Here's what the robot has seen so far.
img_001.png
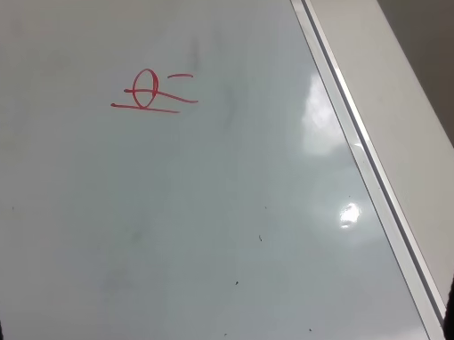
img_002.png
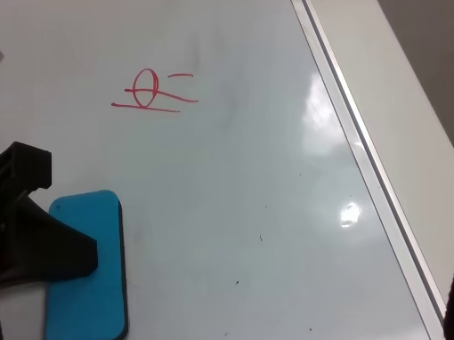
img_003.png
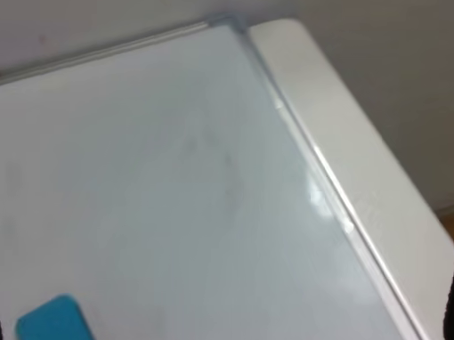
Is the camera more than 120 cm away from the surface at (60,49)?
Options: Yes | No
No
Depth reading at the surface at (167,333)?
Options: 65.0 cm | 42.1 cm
42.1 cm
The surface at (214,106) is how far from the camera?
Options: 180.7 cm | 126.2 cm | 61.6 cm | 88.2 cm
61.6 cm
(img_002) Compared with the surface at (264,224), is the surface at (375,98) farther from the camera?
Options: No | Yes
Yes
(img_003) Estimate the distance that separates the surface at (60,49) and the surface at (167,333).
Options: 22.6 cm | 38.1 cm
38.1 cm
